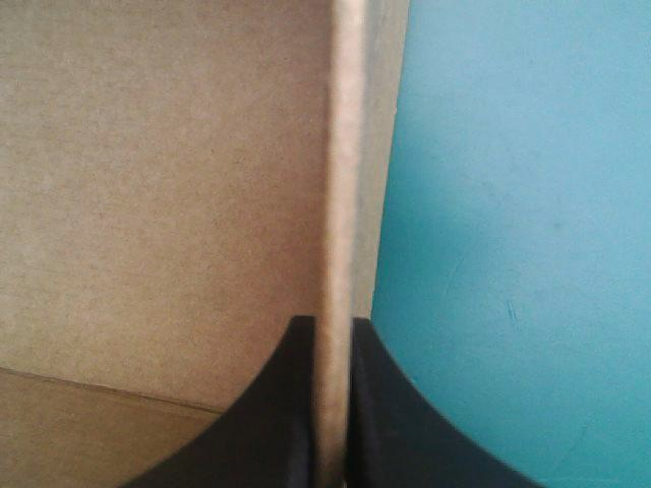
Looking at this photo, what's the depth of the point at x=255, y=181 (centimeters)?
The distance between the camera and the point at x=255, y=181 comes out to 17 cm.
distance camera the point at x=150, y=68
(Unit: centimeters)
The distance between the lens and the point at x=150, y=68 is 18 cm.
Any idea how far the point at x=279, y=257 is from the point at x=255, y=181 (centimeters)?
Straight-line distance, the point at x=279, y=257 to the point at x=255, y=181: 3 cm.
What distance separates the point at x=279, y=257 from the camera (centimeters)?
Along the camera's viewing axis, the point at x=279, y=257 is 17 cm out.
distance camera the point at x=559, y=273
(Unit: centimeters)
The depth of the point at x=559, y=273 is 19 cm.
